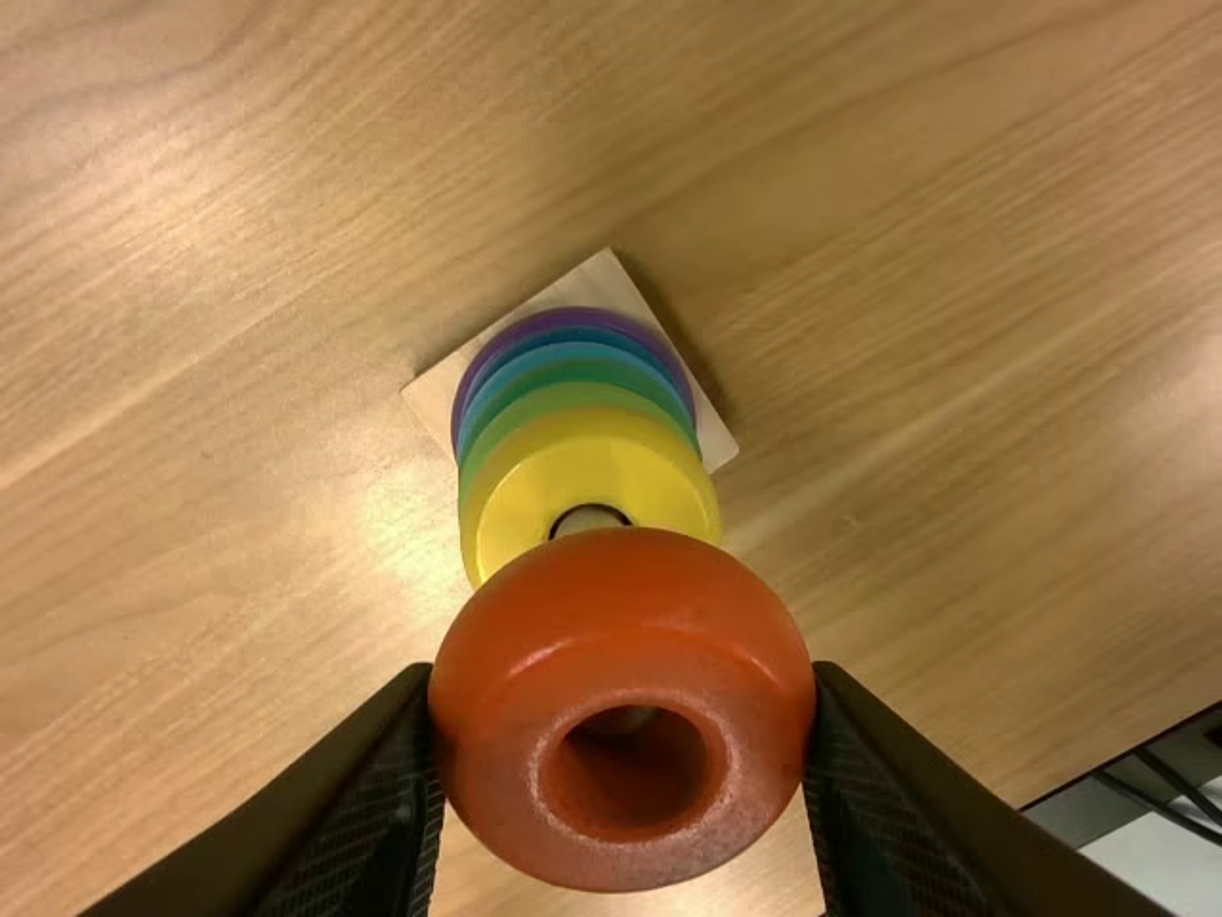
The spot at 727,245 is 0 mm above the table.
